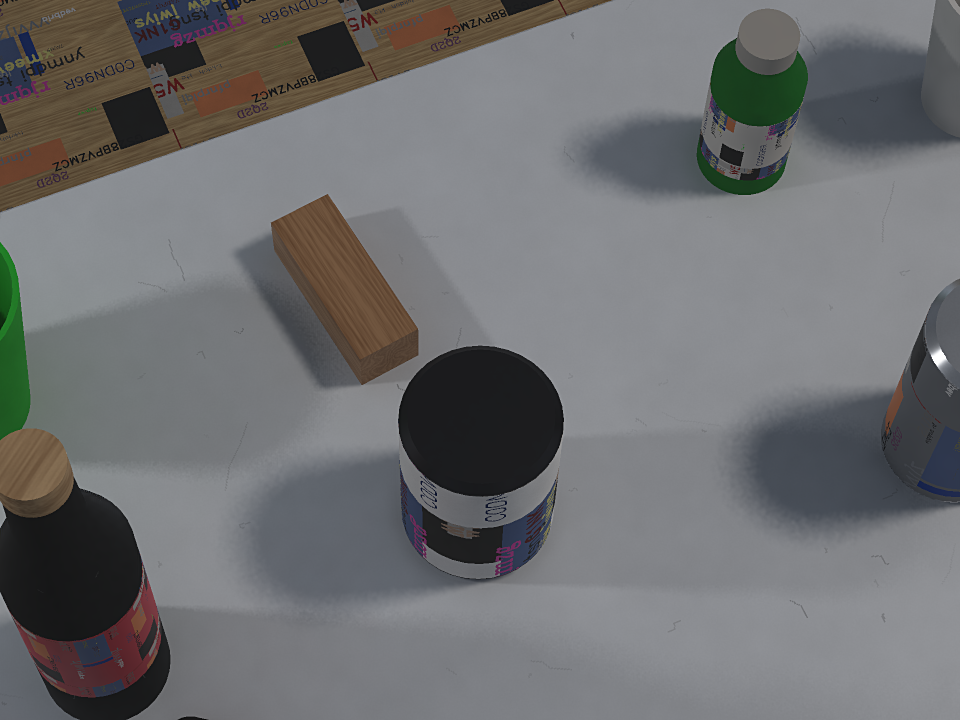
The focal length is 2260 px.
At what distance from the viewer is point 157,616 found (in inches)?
40.07

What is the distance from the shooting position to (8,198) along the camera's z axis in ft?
7.22

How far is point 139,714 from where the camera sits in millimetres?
1056

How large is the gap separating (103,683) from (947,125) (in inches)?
20.93

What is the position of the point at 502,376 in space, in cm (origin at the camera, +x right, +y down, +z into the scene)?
(1.0, 0.7, 101.5)

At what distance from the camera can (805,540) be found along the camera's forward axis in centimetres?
110.1

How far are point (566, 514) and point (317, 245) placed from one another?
0.605 ft

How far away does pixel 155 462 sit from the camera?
3.653 ft

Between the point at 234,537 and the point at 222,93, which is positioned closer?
the point at 234,537

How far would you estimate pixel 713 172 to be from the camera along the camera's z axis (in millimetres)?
1181

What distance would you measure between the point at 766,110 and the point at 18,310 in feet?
1.23

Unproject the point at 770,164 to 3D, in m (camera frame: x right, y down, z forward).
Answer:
(0.150, -0.101, 1.165)

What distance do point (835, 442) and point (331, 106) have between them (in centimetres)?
32.2

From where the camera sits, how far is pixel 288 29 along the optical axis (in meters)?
2.30

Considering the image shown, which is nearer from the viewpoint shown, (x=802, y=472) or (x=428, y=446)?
(x=428, y=446)

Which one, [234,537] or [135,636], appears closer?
[135,636]

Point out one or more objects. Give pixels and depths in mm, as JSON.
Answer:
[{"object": "bottle", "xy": [753, 105], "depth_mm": 1115}]

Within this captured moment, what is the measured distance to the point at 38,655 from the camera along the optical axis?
983 millimetres
